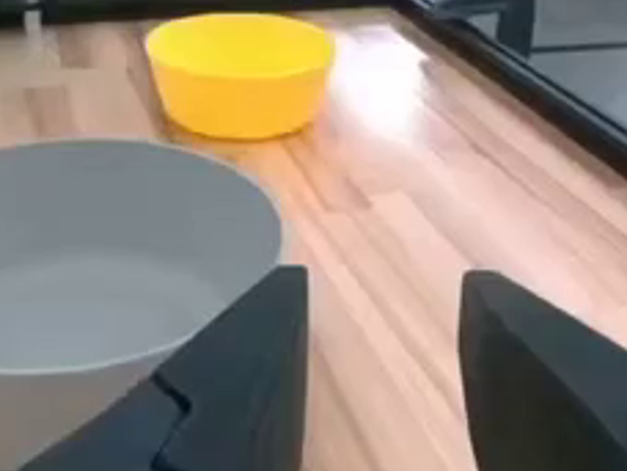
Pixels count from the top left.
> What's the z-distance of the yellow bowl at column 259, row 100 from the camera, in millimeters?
524
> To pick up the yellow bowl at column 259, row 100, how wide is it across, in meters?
0.103
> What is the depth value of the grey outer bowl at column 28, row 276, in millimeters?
382
